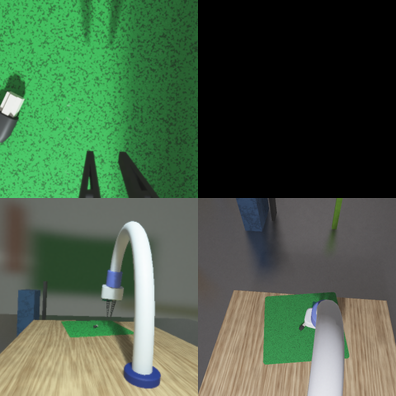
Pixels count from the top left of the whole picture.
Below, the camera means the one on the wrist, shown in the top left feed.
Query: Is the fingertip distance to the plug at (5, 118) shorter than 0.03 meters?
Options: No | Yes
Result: No
